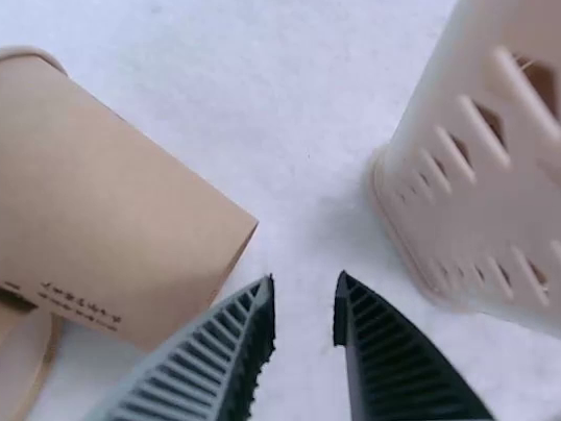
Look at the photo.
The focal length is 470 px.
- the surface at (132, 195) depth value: 5.1 inches.
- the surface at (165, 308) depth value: 5.0 inches.
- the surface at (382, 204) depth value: 6.8 inches.
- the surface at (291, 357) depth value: 6.9 inches.
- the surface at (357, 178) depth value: 7.0 inches.
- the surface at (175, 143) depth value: 7.2 inches.
